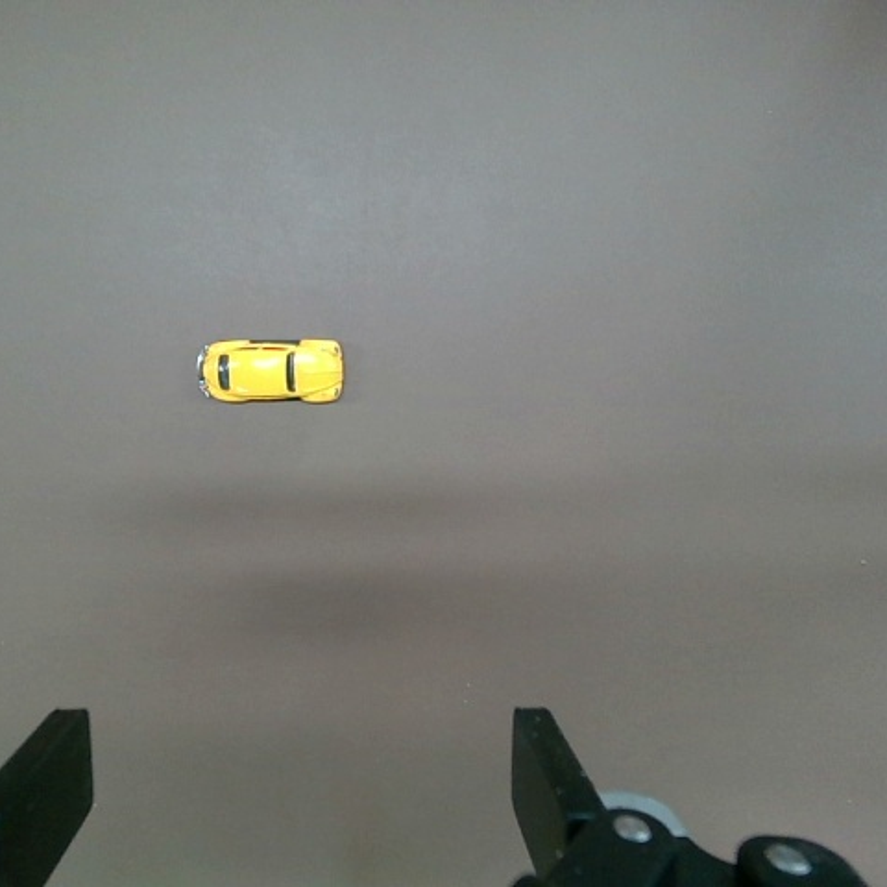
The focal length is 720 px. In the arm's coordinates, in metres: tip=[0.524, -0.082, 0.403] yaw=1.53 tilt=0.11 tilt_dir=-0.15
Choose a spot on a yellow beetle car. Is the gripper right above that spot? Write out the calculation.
Yellow beetle car: at (243, 370)
Where the gripper would land: (342, 427)
Offset right in the image: about -0.071 m
Offset up in the image: about 0.048 m
Image right, in the arm's axes = (cos(yaw), sin(yaw)) = (cos(1.53), sin(1.53)) = (0.041, 0.999)
Image up, in the arm's axes = (-sin(yaw), cos(yaw)) = (-0.999, 0.041)
Move = offset right * image right + offset up * image up = -0.071 * (0.041, 0.999) + 0.048 * (-0.999, 0.041) = (-0.051, -0.069) m
Target = tip + move = (0.524, -0.082) + (-0.051, -0.069) = (0.473, -0.151) m
Length of the move = sqrt((-0.051)^2 + (-0.069)^2) = 0.086 m
Lined up (within 0.02 m)? 0.086 >= 0.02, so no
